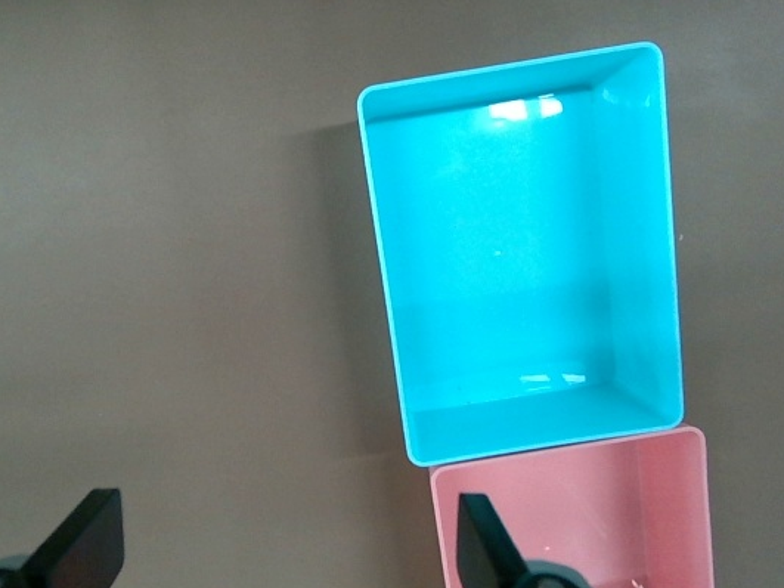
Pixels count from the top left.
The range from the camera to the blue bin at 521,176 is 55.6 cm.
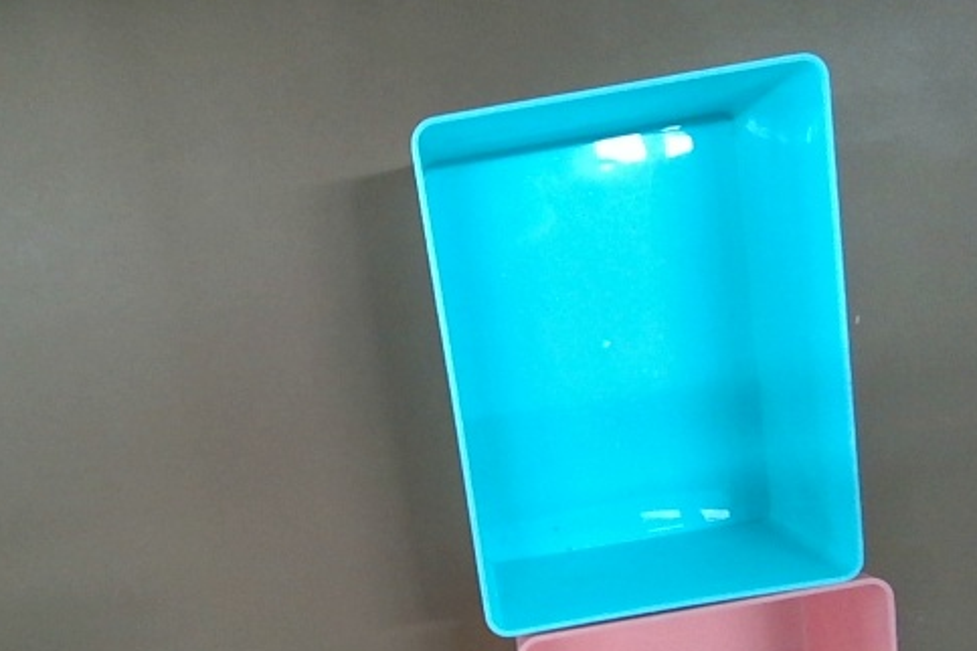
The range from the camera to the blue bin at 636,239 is 55.7 cm.
